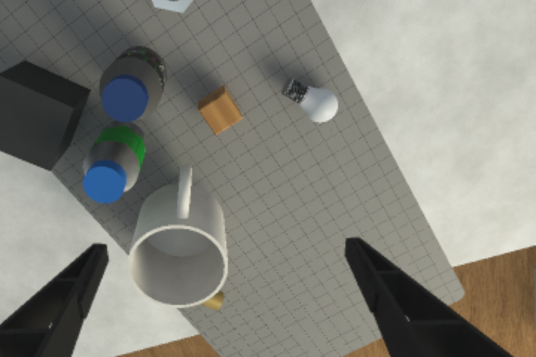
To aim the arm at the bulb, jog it 7.5 cm right and 0.4 cm up.
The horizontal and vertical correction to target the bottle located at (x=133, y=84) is 6.0 cm left and 3.4 cm up.
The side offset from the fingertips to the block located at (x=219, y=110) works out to 0.2 cm left.
